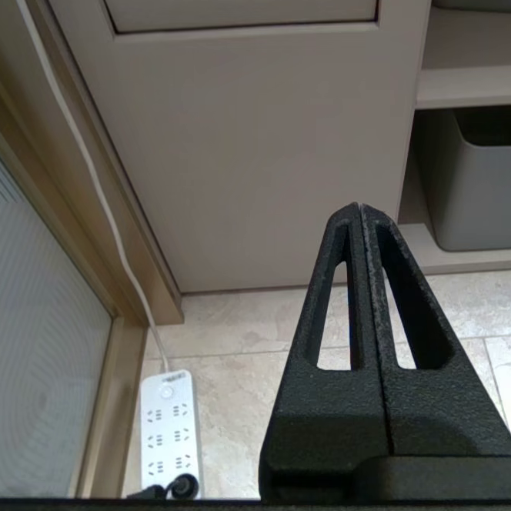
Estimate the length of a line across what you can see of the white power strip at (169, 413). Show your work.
Real span: about 18.3 cm
Edges: (169, 372), (171, 481)
Span in the image = sqrt((171 - 169)^2 + (481 - 372)^2) = 109 px
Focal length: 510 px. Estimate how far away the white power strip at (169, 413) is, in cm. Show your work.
Distance from the camera = focal length * real span / span in the image = 510 * 18.3 / 109 = 85.6 cm
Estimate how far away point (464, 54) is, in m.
0.747
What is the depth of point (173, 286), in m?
0.963
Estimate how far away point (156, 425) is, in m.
0.843
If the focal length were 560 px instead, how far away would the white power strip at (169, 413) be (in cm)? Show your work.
Distance from the camera = focal length * real span / span in the image = 560 * 18.3 / 109 = 94.0 cm
